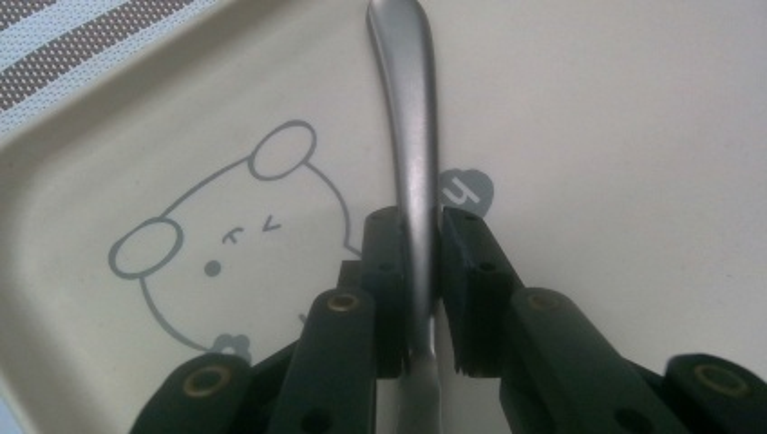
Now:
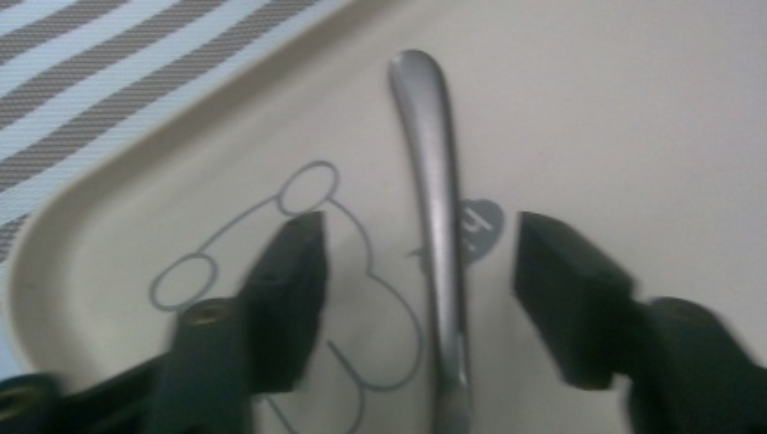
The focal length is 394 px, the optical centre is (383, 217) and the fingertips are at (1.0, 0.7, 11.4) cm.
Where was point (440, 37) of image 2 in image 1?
out of view
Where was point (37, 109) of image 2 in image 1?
out of view
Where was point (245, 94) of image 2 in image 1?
[213, 41]
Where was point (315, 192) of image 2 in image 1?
[291, 155]
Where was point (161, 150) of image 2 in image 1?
[119, 102]
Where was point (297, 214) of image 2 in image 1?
[271, 178]
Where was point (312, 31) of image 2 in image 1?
out of view
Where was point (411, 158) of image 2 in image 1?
[394, 121]
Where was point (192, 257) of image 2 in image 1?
[156, 222]
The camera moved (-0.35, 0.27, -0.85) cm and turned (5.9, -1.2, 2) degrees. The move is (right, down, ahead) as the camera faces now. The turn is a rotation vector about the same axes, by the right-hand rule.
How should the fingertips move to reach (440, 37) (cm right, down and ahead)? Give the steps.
Match in image 1: out of view, so can't triangulate
Depth by eye ≈ 14.1 cm
Right of the camera = (x - centre x) × depth / focal length = (440 - 383) × 14.1 / 394 = 2.0 cm
Down from the camera = (y - centre y) × depth / focal length = (37 - 217) × 14.1 / 394 = -6.4 cm
Offset = (right, down, depth) - fingertips = (2.0, -6.4, 14.1) - (1.0, 0.7, 11.4) = (1.0, -7.1, 2.7) cm
Between the fingers? no
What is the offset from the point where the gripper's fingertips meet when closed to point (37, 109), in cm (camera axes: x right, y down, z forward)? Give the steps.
Match in image 1: out of view, so can't triangulate
Depth by eye ≈ 13.5 cm
Right of the camera = (x - centre x) × depth / focal length = (37 - 383) × 13.5 / 394 = -11.9 cm
Down from the camera = (y - centre y) × depth / focal length = (109 - 217) × 13.5 / 394 = -3.7 cm
Offset = (right, down, depth) - fingertips = (-11.9, -3.7, 13.5) - (1.0, 0.7, 11.4) = (-12.9, -4.4, 2.1) cm
Between the fingers? no
